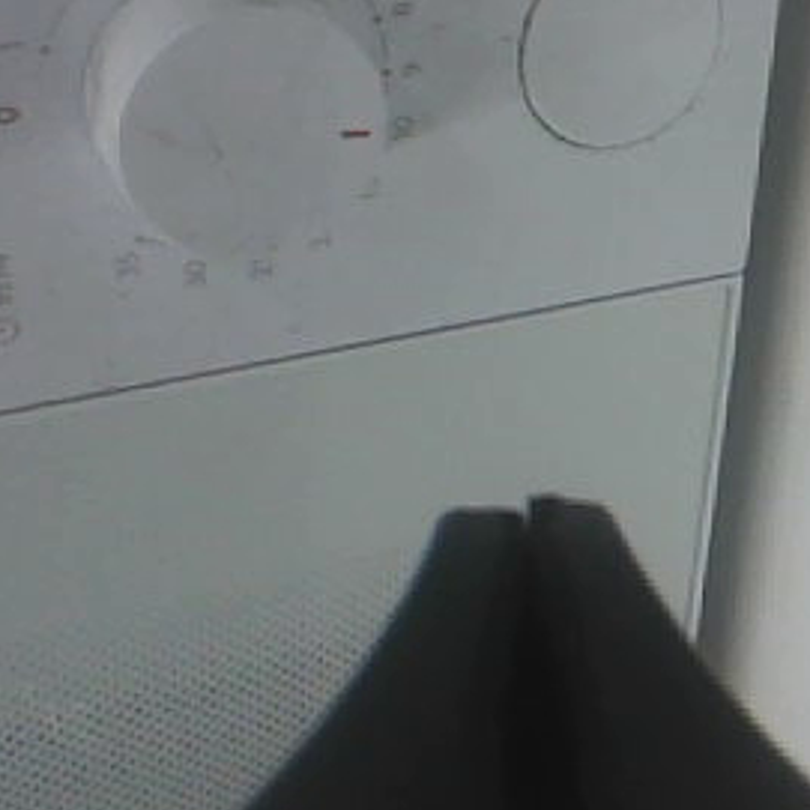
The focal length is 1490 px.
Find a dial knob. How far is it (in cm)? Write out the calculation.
Position in the image: (234, 97)
Opposite edges: (126, 196), (336, 18)
Size in the image = √((336 - 126)² + (196 - 18)²) = 275 px
Real size ≈ 3.5 cm
Distance = focal length · real size / size in the image = 1490 · 3.5 / 275 = 19.0 cm
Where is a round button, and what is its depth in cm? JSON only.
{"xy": [620, 52], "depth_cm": 23.0}
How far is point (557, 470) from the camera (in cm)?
26.3
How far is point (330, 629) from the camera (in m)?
0.258
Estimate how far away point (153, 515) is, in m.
0.233
